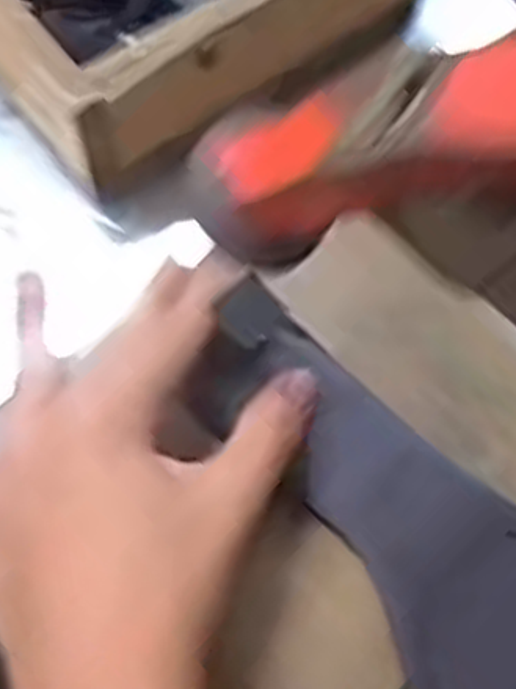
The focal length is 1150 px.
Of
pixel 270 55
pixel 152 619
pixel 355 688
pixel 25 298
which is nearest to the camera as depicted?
pixel 152 619

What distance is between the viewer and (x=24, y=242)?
0.468 metres

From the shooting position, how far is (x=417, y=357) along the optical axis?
16.11 inches

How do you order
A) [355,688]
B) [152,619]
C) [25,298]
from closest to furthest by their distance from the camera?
[152,619]
[355,688]
[25,298]

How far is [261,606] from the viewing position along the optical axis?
0.374 m

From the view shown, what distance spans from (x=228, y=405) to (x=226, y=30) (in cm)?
14.8

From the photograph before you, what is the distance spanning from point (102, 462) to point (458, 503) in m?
0.126

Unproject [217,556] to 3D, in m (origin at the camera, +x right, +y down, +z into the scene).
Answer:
(-0.012, 0.062, 0.333)

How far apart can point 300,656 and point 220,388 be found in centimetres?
9.7

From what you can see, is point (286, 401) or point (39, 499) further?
point (286, 401)

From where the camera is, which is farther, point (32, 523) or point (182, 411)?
point (182, 411)

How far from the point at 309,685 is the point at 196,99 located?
0.753ft

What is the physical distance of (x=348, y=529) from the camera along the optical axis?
0.381 metres

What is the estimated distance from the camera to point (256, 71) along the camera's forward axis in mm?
467

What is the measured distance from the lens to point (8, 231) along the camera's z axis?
0.471m

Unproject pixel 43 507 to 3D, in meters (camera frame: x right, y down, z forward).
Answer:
(-0.061, 0.046, 0.329)

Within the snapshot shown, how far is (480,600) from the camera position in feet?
1.234

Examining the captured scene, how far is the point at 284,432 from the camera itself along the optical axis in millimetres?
366

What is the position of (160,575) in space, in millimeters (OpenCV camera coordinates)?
(-27, 65, 324)

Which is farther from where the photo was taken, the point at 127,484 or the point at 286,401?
the point at 286,401

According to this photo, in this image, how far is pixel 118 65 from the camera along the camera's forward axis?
43.4 cm

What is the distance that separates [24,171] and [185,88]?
3.12 inches

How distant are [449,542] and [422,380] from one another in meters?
0.059
